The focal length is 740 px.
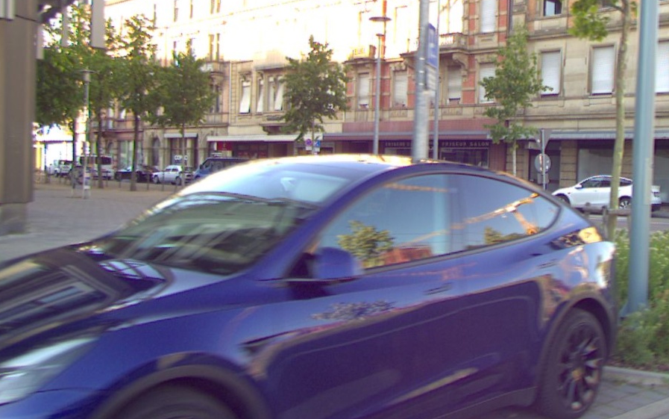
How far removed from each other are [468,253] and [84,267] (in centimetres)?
197

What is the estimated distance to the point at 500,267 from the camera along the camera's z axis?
4.16m

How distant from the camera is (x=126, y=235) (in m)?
4.13

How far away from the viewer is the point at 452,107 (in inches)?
1587

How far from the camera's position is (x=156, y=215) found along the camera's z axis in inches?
174

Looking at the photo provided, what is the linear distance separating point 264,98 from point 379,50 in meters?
10.3

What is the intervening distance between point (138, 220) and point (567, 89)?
33.9 meters

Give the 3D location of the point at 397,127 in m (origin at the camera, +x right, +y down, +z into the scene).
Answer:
(3.72, -4.61, 42.90)

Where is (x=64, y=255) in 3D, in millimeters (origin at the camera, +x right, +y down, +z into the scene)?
(-1324, 216, 3787)

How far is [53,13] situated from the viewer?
51.2ft

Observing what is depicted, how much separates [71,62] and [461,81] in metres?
20.1

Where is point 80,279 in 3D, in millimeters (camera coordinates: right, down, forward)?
(-1097, 294, 3337)

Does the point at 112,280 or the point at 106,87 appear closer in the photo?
the point at 112,280

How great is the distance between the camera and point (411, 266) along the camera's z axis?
12.2ft

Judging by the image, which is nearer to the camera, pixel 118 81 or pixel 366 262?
pixel 366 262

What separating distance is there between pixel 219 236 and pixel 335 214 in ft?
5.10

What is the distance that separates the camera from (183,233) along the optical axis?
14.4 ft

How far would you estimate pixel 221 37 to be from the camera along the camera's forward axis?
55.2 m

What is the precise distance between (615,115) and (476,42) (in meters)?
8.89

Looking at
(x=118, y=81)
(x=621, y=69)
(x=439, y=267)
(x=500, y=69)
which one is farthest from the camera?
(x=118, y=81)

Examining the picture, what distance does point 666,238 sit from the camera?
9.80 metres

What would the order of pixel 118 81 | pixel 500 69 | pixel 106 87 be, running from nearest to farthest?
pixel 500 69 < pixel 118 81 < pixel 106 87
